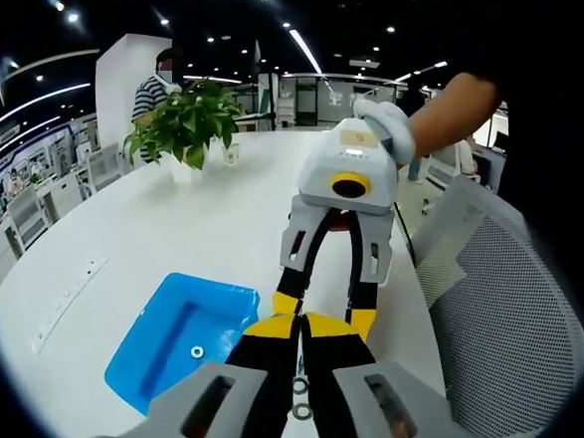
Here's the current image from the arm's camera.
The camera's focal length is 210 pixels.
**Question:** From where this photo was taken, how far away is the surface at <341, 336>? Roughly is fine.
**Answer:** It's 8 centimetres away.

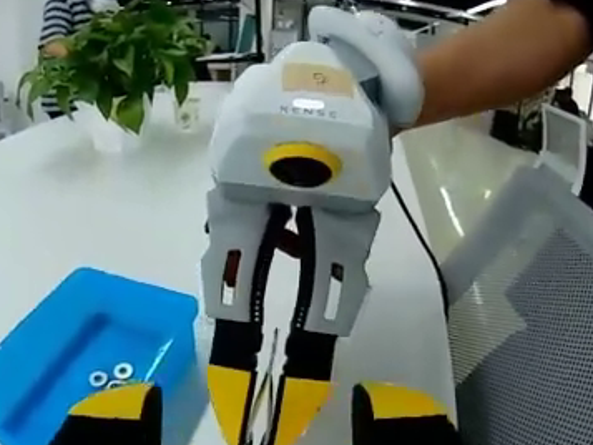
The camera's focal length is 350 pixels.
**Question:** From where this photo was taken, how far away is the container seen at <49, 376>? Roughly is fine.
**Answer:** It's 21 centimetres away.

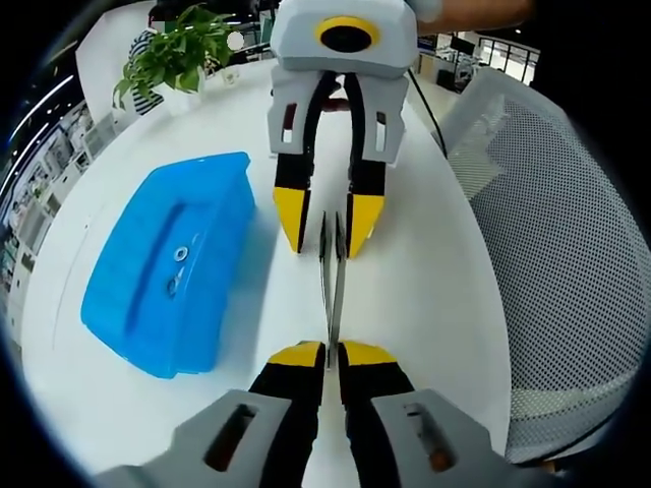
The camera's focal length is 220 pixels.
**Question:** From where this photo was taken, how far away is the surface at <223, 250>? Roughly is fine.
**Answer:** It's 13 centimetres away.

